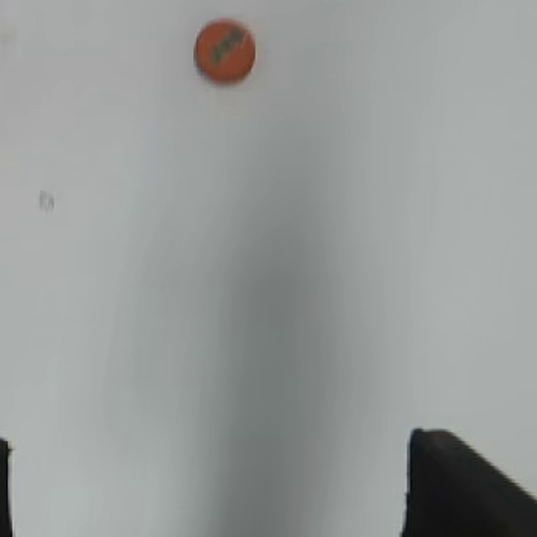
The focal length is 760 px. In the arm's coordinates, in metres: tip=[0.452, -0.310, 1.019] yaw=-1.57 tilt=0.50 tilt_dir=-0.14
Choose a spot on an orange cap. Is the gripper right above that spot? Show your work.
Orange cap: pixel (226, 45)
Going straight down, the gripper lands at: (167, 426)
Error right in the picture ~ 0.029 m
Error up in the picture ~ 0.181 m
Picture right, in the arm's axes = (cos(yaw), sin(yaw)) = (cos(-1.57), sin(-1.57)) = (0.001, -1.000)
Picture up, in the arm's axes = (-sin(yaw), cos(yaw)) = (1.000, 0.001)
Move = error right * picture right + error up * picture up = 0.029 * (0.001, -1.000) + 0.181 * (1.000, 0.001) = (0.181, -0.029) m
Target = tip + move = (0.452, -0.310) + (0.181, -0.029) = (0.633, -0.339) m
Distance to move = sqrt(0.181**2 + (-0.029)**2) = 0.183 m
Lined up (within 0.02 m)? 0.183 >= 0.02, so no
